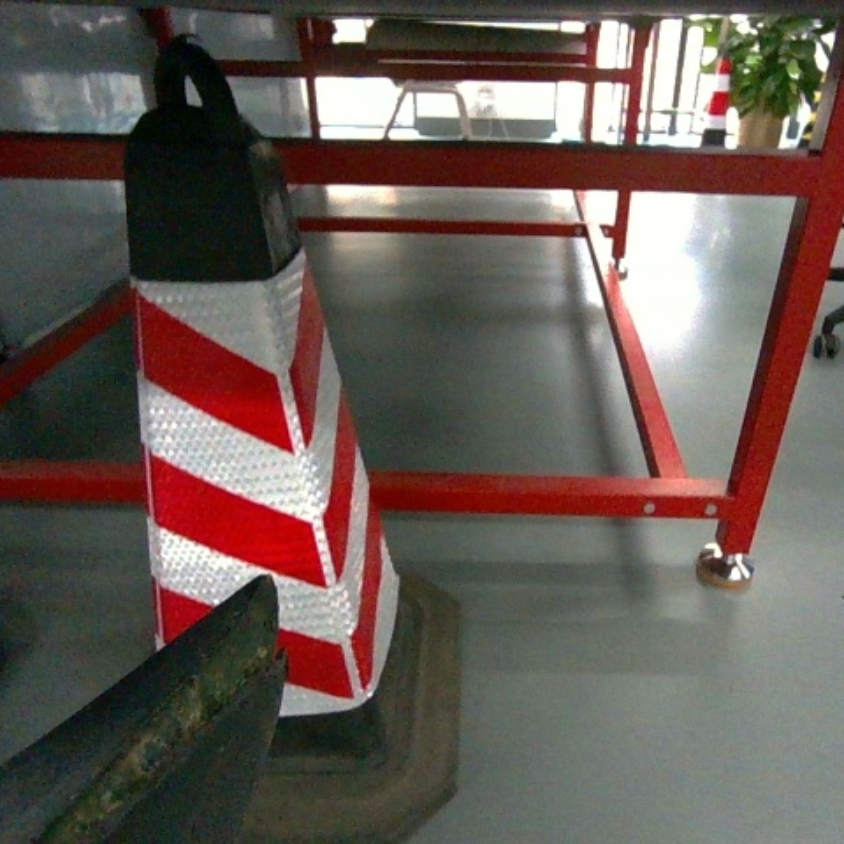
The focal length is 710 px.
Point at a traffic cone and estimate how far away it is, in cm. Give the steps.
Pixel: (255, 475)
Endpoints: (139, 388), (337, 367)
Size in the image = sqrt((337 - 139)^2 + (388 - 367)^2) = 199 px
Actual size ≈ 16.4 cm
Distance = focal length * actual size / size in the image = 710 * 16.4 / 199 = 58.5 cm
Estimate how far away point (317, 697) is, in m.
0.644
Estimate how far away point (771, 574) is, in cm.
101.6
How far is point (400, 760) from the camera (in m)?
0.720
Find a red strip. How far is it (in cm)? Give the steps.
Pixel: (185, 361)
Endpoints: (138, 334), (285, 421)
Size in the image = sqrt((285 - 138)^2 + (421 - 334)^2) = 171 px
Actual size ≈ 12.2 cm
Distance = focal length * actual size / size in the image = 710 * 12.2 / 171 = 50.7 cm
